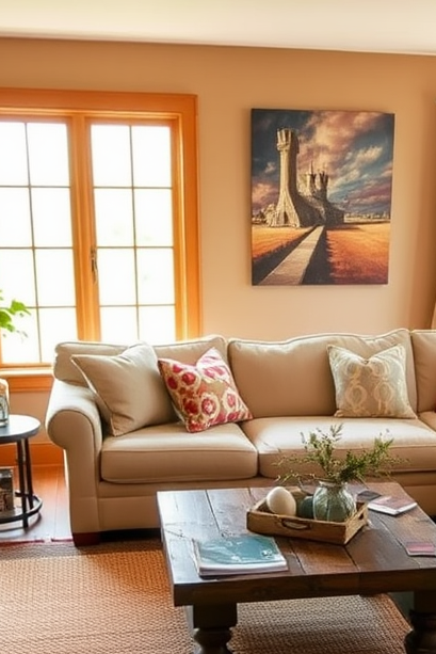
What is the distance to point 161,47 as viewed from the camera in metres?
5.58

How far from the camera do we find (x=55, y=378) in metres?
4.90

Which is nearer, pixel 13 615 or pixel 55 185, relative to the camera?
pixel 13 615

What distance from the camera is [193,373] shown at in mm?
4683

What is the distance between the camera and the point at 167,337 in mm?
5889

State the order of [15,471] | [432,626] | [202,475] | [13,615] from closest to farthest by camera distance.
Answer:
[432,626], [13,615], [202,475], [15,471]

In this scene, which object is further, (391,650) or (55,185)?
(55,185)

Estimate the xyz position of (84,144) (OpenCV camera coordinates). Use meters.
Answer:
(-0.73, -1.00, 5.70)

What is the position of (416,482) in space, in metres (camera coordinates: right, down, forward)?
(0.95, 0.75, 4.47)

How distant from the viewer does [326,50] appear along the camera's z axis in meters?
5.65

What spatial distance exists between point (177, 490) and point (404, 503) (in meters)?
1.09

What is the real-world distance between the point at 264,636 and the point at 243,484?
1029mm

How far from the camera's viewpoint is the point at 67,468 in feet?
14.1

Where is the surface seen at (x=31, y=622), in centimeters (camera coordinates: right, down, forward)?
(-70, 112, 359)

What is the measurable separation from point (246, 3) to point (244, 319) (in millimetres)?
2017

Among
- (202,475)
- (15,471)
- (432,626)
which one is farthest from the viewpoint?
(15,471)

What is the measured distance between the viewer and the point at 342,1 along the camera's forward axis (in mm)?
4164

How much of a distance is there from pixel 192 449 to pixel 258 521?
3.35 ft

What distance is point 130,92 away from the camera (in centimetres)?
559

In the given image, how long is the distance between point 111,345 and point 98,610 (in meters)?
1.66

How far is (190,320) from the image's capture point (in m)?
5.82

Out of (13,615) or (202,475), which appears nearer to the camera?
(13,615)

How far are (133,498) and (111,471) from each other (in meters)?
0.17
